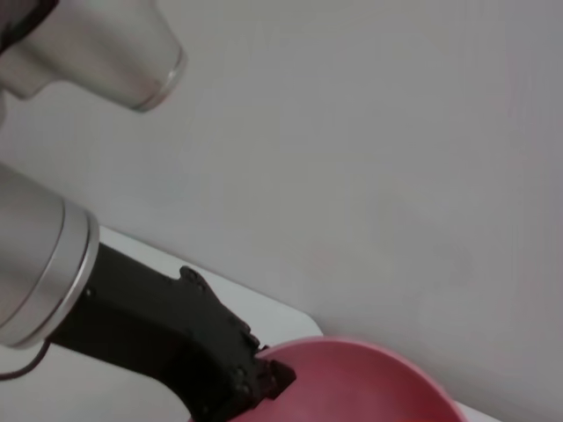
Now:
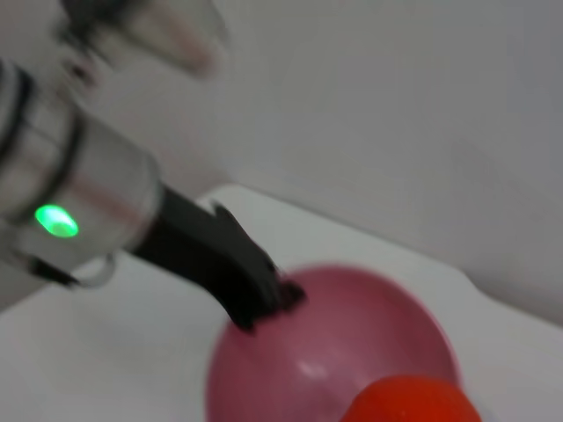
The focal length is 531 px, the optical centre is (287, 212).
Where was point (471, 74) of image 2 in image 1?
[323, 156]
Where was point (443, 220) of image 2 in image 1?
[299, 282]
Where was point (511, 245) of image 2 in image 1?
[356, 309]
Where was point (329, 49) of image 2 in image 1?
[196, 116]
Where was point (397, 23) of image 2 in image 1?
[259, 102]
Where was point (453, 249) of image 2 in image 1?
[308, 309]
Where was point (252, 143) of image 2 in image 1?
[117, 194]
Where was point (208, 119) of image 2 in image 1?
[72, 166]
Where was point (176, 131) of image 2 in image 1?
[35, 174]
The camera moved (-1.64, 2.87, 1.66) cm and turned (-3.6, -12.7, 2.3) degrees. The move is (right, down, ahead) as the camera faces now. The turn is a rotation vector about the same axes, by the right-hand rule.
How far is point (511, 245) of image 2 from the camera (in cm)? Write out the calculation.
Match in image 1: (356, 309)
Lens distortion: small
Corrected for the turn = (356, 309) rotated by (3.6, 12.7, -2.3) degrees = (484, 274)
Disparity in y = 274 - 245 = 29 px
Pixels from centre = 274 - 212 = 62 px
Depth = (focal length · move down - pixels from centre · move ahead) / disparity = (531 · 2.87 - 62 · 1.66) / 29 = (1523.97 - 102.92) / 29 = 1421.05 / 29 = 49.0 cm
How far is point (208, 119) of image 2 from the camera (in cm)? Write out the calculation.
Match in image 1: (72, 166)
Lens distortion: small
Corrected for the turn = (72, 166) rotated by (3.6, 12.7, -2.3) degrees = (196, 142)
Disparity in y = 142 - 119 = 23 px
Pixels from centre = 142 - 212 = -70 px
Depth = (focal length · move down - pixels from centre · move ahead) / disparity = (531 · 2.87 - (-70) · 1.66) / 23 = (1523.97 - (-116.2)) / 23 = 1640.17 / 23 = 71.3 cm
